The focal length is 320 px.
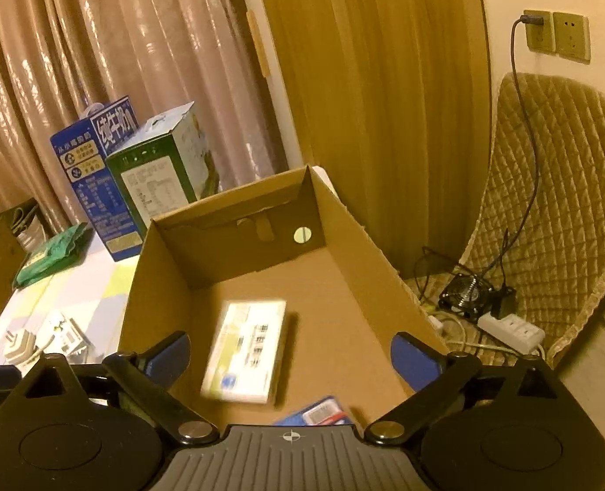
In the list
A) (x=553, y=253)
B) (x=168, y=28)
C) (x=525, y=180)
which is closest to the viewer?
(x=553, y=253)

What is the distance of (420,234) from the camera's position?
32.13 inches

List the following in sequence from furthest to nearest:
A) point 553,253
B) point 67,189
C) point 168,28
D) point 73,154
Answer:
point 67,189 → point 168,28 → point 553,253 → point 73,154

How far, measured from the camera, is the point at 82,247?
24.46 inches

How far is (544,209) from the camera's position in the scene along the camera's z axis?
48.8 cm

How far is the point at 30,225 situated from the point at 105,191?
1181 mm

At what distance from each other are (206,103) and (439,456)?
1.424 meters

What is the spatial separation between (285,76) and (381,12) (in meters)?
0.240

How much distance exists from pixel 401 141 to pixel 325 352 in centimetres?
52.5

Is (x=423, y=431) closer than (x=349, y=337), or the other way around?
(x=423, y=431)

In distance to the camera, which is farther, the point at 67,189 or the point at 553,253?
the point at 67,189

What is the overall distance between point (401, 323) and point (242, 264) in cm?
25.6

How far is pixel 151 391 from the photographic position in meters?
0.067

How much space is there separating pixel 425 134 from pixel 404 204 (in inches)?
7.00

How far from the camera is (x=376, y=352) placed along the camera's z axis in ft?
1.001

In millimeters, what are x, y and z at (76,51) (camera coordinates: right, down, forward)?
(-950, -840, 965)

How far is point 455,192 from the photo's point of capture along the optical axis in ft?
2.502

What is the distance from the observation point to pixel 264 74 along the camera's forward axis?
0.940 m

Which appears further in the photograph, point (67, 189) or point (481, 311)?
point (67, 189)

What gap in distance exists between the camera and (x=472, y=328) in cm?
63.2

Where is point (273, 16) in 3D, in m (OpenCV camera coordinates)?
(-0.049, -0.425, 0.500)

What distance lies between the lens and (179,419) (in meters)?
0.058

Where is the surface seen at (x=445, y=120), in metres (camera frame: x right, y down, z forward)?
(0.325, -0.284, 0.655)
